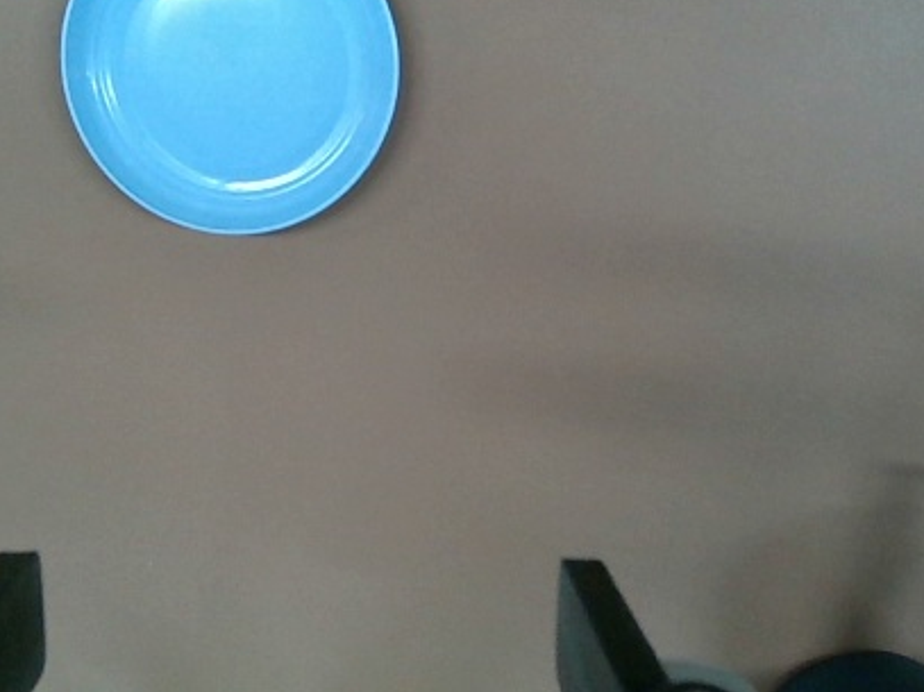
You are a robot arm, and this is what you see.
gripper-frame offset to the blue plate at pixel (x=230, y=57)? Left: 2.7 inches, then up: 5.4 inches, then forward: 15.1 inches
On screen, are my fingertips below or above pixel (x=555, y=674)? Above
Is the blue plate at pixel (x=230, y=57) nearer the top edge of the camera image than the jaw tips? Yes
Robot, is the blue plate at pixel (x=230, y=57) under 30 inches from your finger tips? Yes
